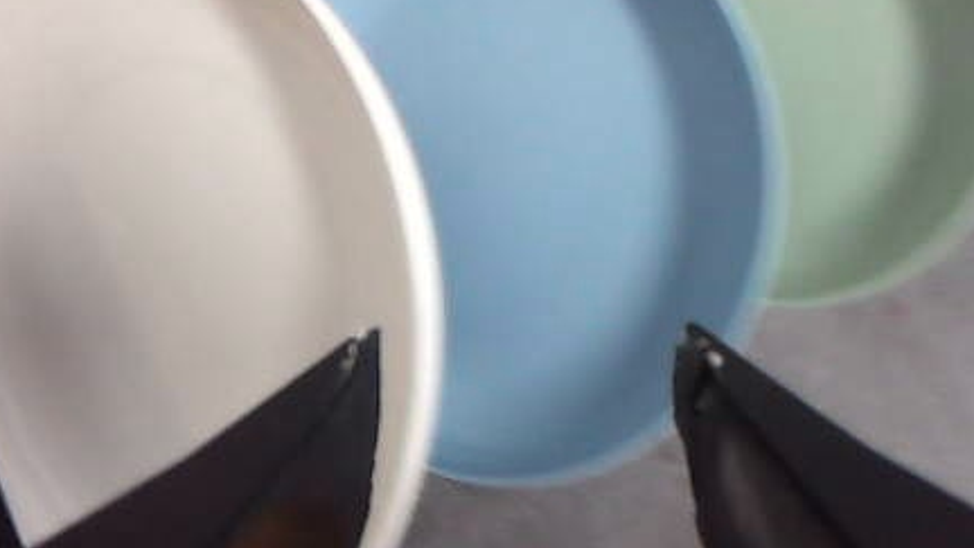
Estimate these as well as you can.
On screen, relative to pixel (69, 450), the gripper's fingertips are higher.
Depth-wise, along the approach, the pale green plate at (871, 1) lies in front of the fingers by 0.304 metres.
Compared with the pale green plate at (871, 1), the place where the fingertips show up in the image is lower.
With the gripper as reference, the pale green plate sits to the right.
